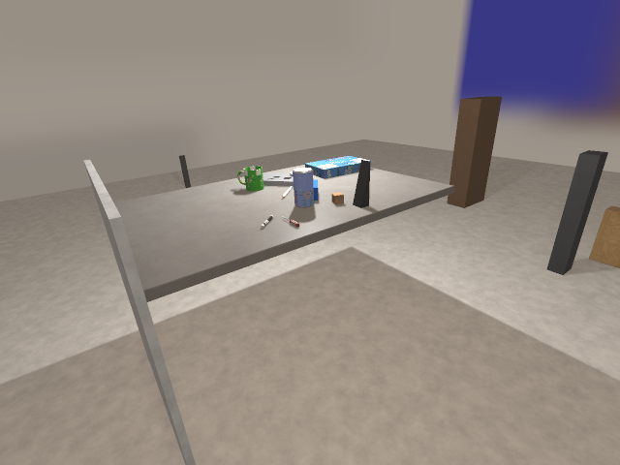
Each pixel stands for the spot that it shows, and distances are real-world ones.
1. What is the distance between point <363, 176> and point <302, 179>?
approx. 19.4 centimetres
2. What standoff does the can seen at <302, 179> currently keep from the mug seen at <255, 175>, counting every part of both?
approx. 23.2 centimetres
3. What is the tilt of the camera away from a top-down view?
approx. 66 deg
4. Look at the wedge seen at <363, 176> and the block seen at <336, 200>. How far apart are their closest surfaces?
approx. 3.2 centimetres
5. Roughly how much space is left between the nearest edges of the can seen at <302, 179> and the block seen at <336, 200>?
approx. 6.3 centimetres
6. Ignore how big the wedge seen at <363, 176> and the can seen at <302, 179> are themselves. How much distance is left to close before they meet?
approx. 12.9 centimetres
